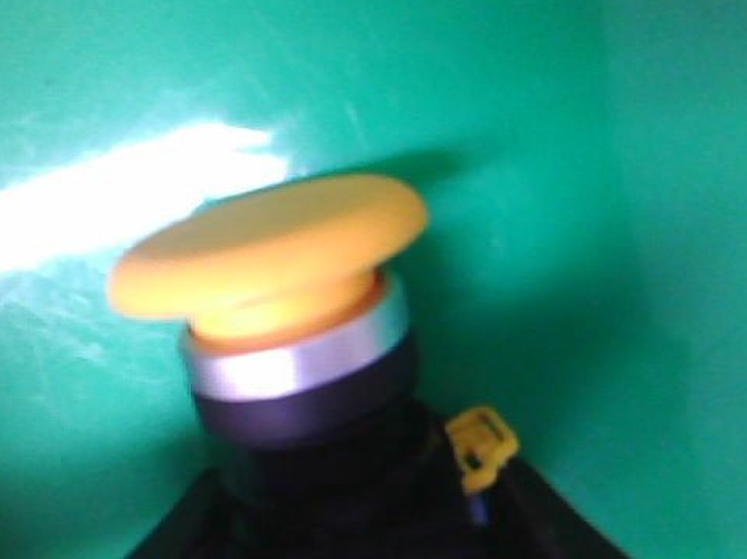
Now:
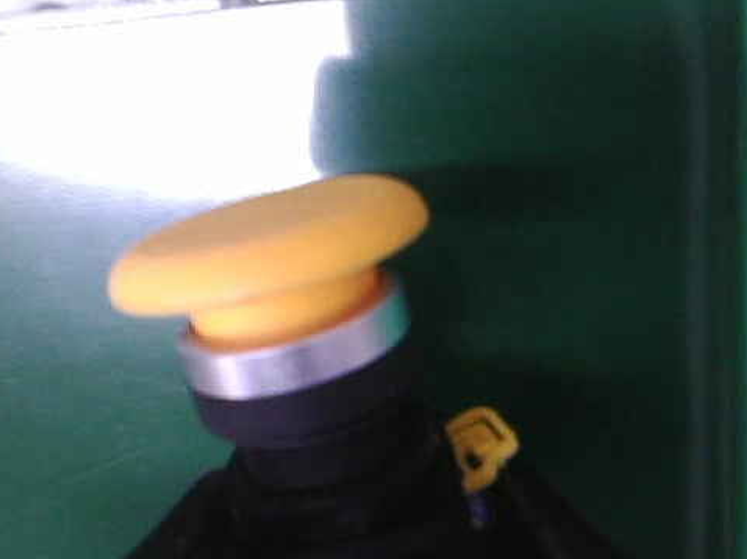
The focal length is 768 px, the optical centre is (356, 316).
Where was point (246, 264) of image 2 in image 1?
moved
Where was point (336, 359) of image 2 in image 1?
moved
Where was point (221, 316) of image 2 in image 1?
moved
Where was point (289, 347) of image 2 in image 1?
moved
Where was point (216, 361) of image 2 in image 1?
moved
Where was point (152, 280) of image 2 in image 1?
moved
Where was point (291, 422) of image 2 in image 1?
moved
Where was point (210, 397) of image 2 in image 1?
moved
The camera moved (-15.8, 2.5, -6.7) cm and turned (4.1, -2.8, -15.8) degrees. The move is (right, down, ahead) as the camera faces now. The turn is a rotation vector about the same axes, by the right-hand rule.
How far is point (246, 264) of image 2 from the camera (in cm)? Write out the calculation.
Same point in image 1: it moved, so can't triangulate
Depth by eye ≈ 8.4 cm
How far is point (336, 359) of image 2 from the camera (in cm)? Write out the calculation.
Same point in image 1: it moved, so can't triangulate
Depth by eye ≈ 8.9 cm
